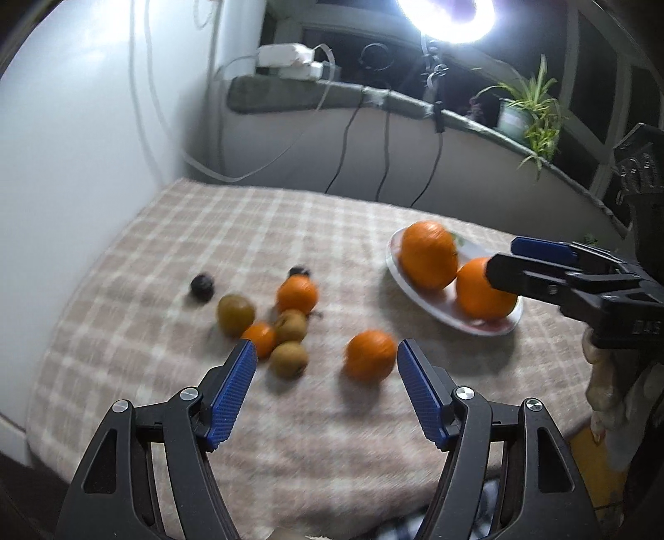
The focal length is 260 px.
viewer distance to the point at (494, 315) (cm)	20.3
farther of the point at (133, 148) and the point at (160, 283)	point at (133, 148)
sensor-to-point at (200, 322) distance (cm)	19.7
